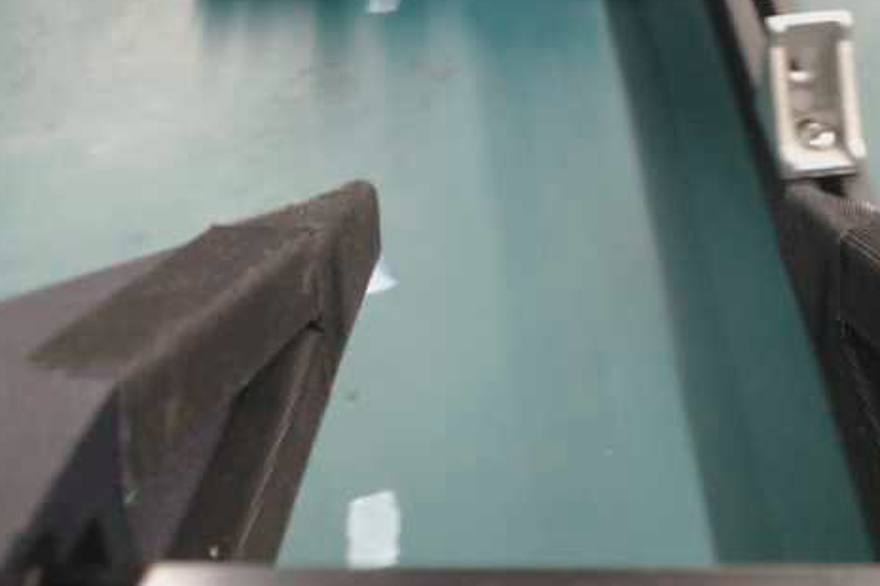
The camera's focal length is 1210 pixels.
Tell me the distance between the camera and the fitting located at (814, 93). Approx. 27.5 centimetres
The fitting located at (814, 93) less wide than 4 centimetres? Reply YES or NO. YES
Actual length of the fitting located at (814, 93), please. Approx. 3.7 centimetres
